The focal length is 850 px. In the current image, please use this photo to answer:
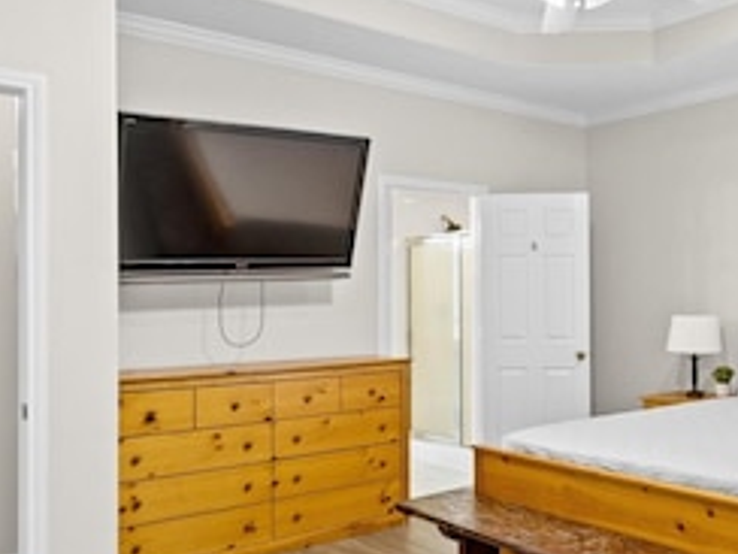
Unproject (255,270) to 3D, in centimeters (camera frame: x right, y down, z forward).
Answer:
(-55, -2, 481)

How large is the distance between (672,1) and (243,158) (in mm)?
2503

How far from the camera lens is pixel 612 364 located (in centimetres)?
602

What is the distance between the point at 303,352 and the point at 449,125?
1.79 m

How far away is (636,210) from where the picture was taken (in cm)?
587

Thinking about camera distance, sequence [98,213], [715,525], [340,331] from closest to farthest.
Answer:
[715,525]
[98,213]
[340,331]

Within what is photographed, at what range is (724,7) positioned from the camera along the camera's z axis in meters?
4.48

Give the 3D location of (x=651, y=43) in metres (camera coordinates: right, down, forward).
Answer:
(1.72, -1.42, 4.95)

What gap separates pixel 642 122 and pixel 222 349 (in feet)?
10.7

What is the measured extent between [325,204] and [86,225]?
168cm

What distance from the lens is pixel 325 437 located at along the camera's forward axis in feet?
15.2

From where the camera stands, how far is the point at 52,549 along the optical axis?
130 inches

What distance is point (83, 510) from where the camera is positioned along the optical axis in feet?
11.0

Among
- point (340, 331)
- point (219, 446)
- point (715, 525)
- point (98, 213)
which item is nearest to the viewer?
point (715, 525)

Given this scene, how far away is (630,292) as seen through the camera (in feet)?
19.4

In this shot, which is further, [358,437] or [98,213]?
[358,437]

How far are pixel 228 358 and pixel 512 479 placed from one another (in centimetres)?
199

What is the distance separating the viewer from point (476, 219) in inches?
225

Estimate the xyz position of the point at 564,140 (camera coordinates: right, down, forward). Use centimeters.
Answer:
(148, -102, 624)

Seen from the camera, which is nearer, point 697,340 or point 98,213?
point 98,213

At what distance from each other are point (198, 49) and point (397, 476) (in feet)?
8.34

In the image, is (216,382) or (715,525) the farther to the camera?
(216,382)

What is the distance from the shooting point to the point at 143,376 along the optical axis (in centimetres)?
426
